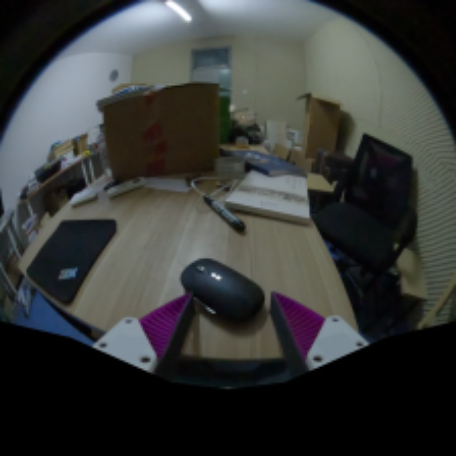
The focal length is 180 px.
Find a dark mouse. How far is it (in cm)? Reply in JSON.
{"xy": [224, 292], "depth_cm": 17.3}
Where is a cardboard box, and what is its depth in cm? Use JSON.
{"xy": [174, 129], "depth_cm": 47.3}
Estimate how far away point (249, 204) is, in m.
0.349
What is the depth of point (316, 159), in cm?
157.0
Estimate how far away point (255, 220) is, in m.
0.334
